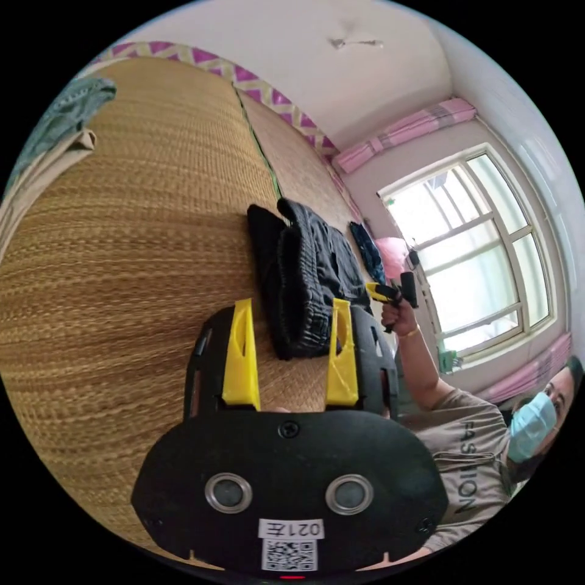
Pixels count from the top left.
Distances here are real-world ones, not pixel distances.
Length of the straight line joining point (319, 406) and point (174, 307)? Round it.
23 cm
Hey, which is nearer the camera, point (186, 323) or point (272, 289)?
point (186, 323)
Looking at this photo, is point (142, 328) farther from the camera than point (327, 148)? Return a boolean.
false
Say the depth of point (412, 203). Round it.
145 cm
